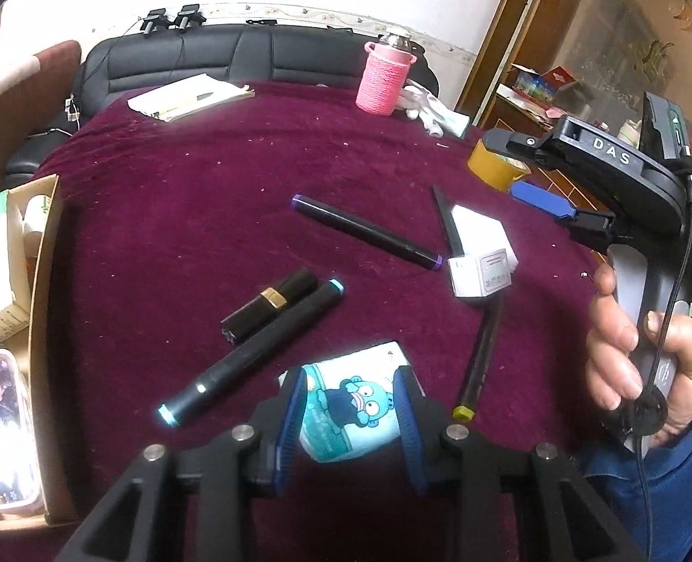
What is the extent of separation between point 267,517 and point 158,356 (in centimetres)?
11.6

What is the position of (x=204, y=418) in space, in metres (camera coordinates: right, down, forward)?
(-0.081, 0.077, 0.146)

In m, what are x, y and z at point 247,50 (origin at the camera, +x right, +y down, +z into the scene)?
(-0.442, -1.038, 1.017)

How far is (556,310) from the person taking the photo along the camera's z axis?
28.3 cm

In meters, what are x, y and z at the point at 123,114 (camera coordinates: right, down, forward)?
(-0.387, -0.297, 0.361)

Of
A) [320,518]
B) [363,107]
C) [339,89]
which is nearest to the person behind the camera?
[320,518]

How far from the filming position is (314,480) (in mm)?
138

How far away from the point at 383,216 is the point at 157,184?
0.241 m

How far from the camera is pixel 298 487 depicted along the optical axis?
0.439 ft

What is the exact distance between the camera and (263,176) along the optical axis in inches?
12.05

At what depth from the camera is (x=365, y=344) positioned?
20.4 centimetres

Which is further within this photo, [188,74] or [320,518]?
[188,74]

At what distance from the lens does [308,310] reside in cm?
19.6

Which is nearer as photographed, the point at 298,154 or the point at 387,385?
the point at 387,385

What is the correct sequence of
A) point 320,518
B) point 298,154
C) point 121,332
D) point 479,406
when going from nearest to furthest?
point 320,518 < point 121,332 < point 479,406 < point 298,154

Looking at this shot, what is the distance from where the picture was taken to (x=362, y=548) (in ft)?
0.379

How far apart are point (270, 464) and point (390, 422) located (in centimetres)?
10.2

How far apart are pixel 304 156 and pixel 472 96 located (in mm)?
1599

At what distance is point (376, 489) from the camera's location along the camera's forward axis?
0.141m

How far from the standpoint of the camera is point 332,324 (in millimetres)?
209

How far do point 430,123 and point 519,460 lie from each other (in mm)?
626

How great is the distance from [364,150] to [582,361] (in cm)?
38.5

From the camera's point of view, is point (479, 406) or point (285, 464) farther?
point (479, 406)
